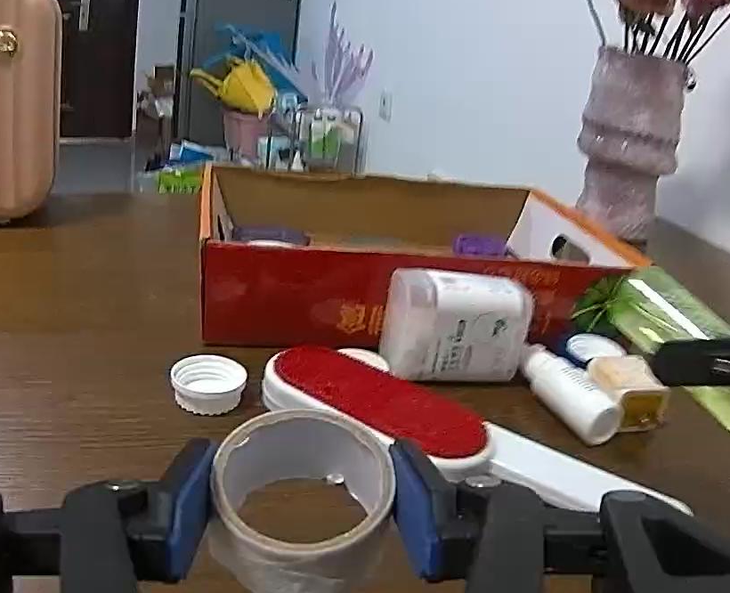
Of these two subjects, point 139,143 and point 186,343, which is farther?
point 139,143

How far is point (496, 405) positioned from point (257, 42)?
2623mm

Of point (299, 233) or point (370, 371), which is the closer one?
point (370, 371)

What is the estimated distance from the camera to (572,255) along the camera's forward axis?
1.922ft

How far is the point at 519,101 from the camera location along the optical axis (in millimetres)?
1433

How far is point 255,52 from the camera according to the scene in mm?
2668

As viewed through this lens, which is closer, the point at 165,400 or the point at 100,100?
the point at 165,400

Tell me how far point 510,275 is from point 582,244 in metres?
0.163

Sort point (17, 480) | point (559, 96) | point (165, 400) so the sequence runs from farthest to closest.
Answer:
point (559, 96), point (165, 400), point (17, 480)

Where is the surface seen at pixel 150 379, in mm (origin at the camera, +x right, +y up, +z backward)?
(-126, -50, -376)

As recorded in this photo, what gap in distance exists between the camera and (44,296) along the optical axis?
1.497ft

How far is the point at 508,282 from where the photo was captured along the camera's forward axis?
41.9 centimetres

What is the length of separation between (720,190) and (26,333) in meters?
0.929

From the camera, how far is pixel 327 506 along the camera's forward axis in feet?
0.975

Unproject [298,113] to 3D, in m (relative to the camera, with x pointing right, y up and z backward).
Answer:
(-0.229, 0.647, -2.286)

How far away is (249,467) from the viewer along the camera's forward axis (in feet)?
0.485

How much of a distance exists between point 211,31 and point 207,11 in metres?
0.109

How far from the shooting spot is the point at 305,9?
2.943 meters

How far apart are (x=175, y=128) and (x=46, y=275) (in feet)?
9.911

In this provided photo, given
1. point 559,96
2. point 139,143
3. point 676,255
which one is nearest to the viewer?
point 676,255

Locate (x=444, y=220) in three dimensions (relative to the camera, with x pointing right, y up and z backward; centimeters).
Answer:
(8.1, 7.6, -66.5)

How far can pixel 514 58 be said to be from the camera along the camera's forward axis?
1440 millimetres

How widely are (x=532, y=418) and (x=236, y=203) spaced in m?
0.352
